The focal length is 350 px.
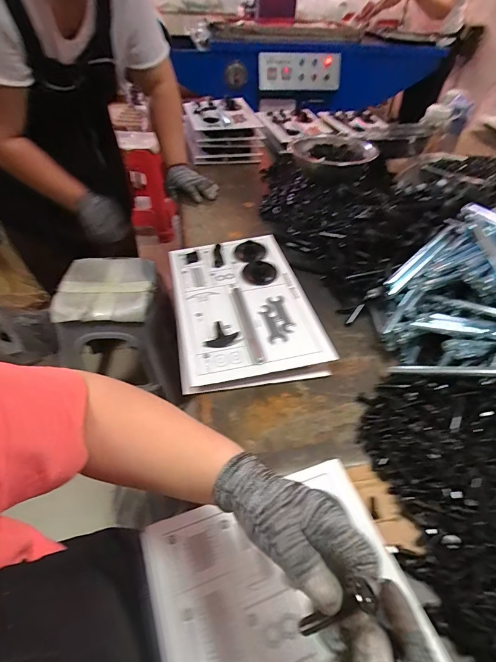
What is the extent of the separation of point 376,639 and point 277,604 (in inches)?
5.58

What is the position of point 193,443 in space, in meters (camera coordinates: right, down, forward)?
(-0.046, 0.096, 0.295)

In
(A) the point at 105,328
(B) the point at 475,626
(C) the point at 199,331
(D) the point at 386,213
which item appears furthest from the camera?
(A) the point at 105,328

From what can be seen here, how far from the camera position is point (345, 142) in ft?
3.01

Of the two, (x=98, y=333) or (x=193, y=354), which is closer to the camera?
(x=193, y=354)

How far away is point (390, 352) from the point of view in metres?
0.58

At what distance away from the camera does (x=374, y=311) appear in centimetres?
64.0

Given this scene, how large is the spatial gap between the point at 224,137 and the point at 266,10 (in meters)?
1.71

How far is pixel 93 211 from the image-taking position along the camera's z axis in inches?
37.25

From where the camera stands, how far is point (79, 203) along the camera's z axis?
3.050ft

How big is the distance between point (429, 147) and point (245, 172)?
582mm

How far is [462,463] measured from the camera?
0.41 metres

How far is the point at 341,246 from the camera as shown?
29.63 inches

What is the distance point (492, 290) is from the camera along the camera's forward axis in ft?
1.74

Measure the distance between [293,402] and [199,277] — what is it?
0.32 meters

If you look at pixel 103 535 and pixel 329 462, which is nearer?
pixel 329 462

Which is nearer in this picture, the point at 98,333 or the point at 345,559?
the point at 345,559

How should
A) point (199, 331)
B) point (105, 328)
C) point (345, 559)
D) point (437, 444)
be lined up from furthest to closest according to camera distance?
point (105, 328) → point (199, 331) → point (437, 444) → point (345, 559)

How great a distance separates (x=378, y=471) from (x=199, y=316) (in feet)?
1.20

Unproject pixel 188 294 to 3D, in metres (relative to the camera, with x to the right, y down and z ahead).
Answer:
(-0.111, -0.067, 0.651)

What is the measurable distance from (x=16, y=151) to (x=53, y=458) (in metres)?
0.86

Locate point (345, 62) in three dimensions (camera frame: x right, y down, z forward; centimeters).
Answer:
(56.4, -154.5, 202.7)

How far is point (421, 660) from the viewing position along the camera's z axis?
201 mm
